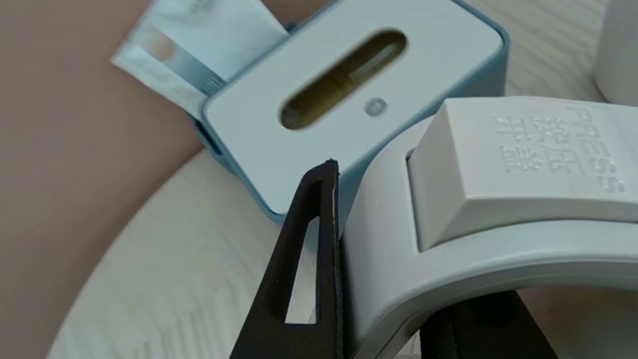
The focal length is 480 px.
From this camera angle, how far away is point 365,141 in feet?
0.907

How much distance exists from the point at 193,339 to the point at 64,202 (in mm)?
173

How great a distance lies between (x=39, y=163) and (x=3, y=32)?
11.2cm

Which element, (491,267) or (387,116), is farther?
(387,116)

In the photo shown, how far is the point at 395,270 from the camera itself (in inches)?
3.17

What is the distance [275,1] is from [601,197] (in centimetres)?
34.7

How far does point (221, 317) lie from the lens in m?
0.358

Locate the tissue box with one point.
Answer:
[349,86]

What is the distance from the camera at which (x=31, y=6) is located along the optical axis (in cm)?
30.1

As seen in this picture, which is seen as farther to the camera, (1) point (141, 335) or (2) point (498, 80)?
(1) point (141, 335)

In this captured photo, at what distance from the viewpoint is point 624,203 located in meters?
0.071

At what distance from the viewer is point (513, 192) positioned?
69 millimetres

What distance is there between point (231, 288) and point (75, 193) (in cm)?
16.5

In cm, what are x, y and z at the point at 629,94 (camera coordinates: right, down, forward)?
(20.7, -5.6, 31.1)

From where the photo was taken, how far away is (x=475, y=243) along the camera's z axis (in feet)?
0.241

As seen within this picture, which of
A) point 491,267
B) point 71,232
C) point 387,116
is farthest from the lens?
point 71,232

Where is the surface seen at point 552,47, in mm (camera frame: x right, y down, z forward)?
(180, -101, 364)

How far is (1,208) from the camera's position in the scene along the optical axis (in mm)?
393
